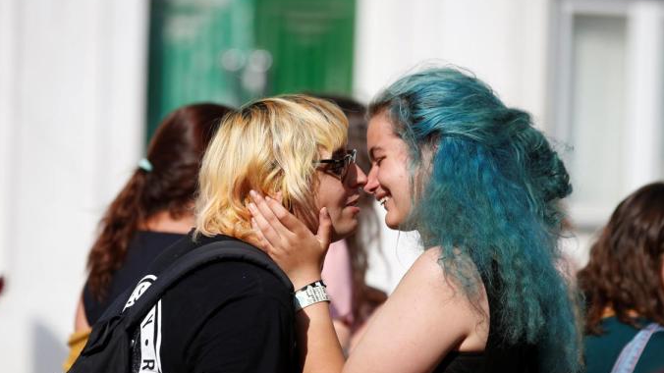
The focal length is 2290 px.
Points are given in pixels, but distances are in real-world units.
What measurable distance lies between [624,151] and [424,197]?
816cm

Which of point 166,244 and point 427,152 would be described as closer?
point 427,152

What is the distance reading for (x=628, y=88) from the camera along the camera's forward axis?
44.2 feet

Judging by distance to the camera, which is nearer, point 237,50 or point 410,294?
point 410,294

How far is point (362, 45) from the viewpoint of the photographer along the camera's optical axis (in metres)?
12.7

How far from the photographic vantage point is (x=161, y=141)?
26.0 ft

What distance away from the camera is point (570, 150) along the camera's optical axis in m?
6.05

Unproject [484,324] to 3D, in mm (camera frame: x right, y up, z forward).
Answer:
(342, -309, 5132)

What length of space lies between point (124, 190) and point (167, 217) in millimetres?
322

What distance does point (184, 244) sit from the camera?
547cm

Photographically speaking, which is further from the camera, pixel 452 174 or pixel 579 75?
pixel 579 75

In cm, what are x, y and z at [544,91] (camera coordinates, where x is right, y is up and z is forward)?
(119, 53, 1282)

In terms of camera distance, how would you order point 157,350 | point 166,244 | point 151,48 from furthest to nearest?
point 151,48
point 166,244
point 157,350

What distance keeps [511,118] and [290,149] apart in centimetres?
58

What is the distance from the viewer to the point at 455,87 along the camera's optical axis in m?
5.59

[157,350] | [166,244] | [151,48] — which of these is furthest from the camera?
[151,48]

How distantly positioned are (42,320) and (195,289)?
714 cm

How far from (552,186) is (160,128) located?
8.72 ft

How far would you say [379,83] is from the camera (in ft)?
41.1

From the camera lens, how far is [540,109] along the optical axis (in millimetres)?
12800

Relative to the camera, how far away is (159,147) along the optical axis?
7.92 metres

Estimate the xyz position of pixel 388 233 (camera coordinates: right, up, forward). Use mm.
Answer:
(301, -249, 12227)

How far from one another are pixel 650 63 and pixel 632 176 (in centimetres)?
67
